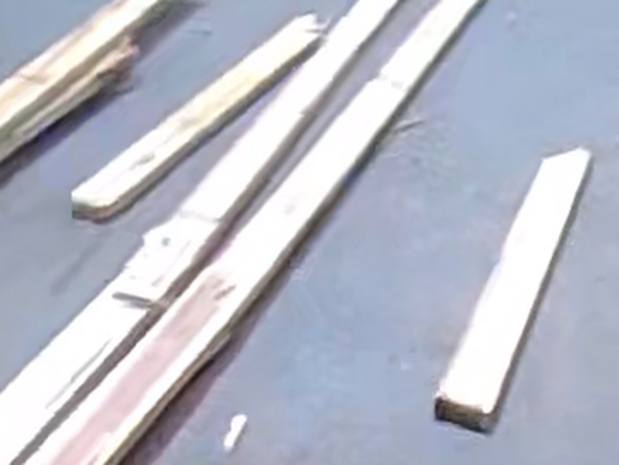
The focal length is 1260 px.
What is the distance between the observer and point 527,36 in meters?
1.545

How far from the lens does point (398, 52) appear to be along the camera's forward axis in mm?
1355

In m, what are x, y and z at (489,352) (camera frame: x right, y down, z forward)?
(0.129, 0.086, 0.902)

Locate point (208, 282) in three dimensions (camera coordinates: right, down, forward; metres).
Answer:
(-0.075, 0.037, 0.936)

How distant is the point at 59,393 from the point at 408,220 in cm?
39.4

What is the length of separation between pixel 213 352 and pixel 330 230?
8.10 inches

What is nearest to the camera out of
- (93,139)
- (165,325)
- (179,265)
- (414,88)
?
(165,325)

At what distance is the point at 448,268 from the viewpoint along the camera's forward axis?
41.37 inches

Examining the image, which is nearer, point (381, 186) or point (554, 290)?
point (554, 290)

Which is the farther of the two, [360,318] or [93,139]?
[93,139]

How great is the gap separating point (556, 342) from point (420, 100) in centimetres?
43.6

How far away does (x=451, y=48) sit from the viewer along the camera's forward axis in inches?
55.69

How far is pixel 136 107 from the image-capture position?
48.49 inches

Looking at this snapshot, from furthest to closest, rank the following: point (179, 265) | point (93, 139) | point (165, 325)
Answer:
point (93, 139), point (179, 265), point (165, 325)

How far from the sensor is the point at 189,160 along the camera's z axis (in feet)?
3.614

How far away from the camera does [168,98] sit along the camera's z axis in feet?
4.218

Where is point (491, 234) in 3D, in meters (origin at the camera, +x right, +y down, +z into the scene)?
(0.161, 0.001, 1.110)

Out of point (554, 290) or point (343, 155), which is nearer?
point (554, 290)

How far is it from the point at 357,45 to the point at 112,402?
0.683 meters

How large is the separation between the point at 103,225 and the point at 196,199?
7.9 cm

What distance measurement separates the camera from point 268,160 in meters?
1.160

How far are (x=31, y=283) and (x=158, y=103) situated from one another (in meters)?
0.350

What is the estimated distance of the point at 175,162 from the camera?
3.607 ft
